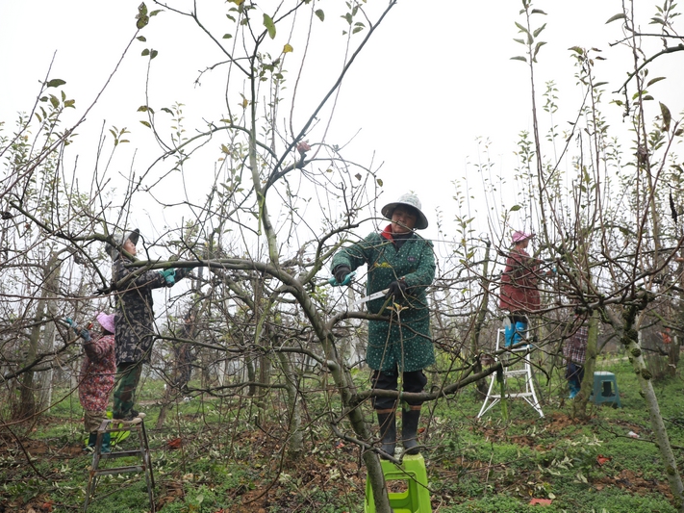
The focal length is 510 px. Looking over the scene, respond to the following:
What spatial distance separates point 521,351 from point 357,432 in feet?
2.63

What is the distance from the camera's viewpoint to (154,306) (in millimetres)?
5161

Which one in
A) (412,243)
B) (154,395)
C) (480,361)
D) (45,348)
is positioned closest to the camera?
(480,361)

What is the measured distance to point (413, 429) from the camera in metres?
2.98

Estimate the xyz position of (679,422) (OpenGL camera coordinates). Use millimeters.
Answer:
(3097, -1519, -4631)

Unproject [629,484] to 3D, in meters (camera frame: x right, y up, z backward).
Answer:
(1.98, -1.57, -3.47)

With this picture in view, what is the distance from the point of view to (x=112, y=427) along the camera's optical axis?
165 inches

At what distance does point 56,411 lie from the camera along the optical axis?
7481 mm

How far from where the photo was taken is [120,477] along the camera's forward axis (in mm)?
4183

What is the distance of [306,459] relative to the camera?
4163 mm

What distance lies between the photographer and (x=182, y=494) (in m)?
3.72

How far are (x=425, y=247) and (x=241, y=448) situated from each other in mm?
2833

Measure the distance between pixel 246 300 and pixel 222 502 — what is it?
1.50 m

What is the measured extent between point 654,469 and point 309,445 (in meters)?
2.67

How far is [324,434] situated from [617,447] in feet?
8.11

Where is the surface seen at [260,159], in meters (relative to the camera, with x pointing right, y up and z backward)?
(-0.46, 0.55, -2.87)

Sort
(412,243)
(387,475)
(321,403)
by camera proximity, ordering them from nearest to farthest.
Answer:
(387,475) < (412,243) < (321,403)

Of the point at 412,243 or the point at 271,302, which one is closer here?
the point at 271,302

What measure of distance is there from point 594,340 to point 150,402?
22.7 feet

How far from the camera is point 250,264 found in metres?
2.08

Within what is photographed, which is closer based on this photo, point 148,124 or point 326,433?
point 148,124

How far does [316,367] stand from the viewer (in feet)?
8.98

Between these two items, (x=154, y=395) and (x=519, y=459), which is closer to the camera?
(x=519, y=459)
